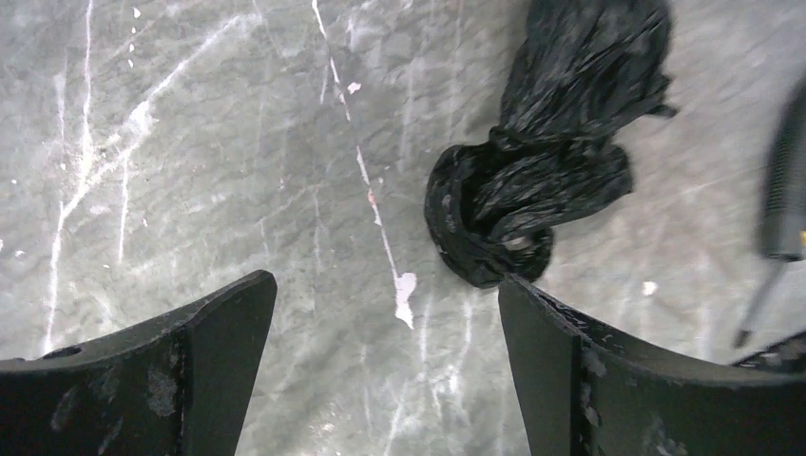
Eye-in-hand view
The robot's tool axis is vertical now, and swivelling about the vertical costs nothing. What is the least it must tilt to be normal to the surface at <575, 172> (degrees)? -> ~18 degrees
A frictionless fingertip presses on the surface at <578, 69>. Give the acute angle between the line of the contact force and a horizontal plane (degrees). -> ~73 degrees
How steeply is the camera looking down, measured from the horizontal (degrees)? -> ~76 degrees
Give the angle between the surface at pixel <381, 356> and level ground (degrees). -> ~0 degrees
